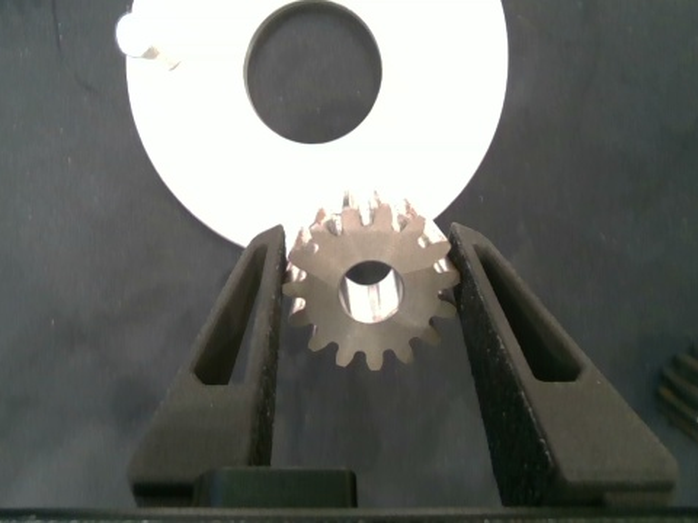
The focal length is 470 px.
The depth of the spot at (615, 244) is 0.189 m.
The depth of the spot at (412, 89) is 0.172 m.
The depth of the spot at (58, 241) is 0.192 m.
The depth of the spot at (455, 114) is 0.173 m.
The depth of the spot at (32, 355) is 0.204 m.
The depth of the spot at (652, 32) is 0.172 m.
